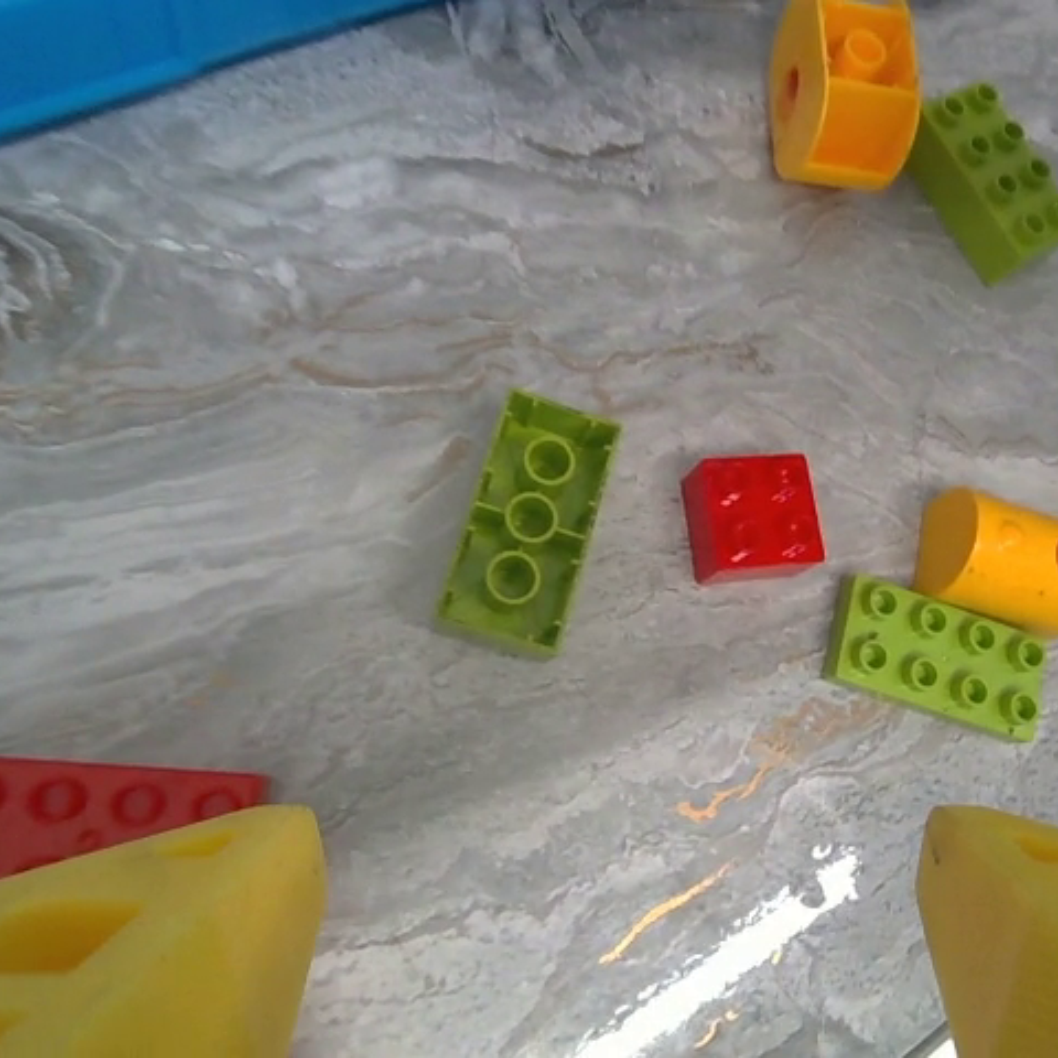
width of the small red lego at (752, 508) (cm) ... 3.4
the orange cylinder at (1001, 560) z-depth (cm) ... 23.8
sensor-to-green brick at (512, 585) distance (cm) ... 21.8
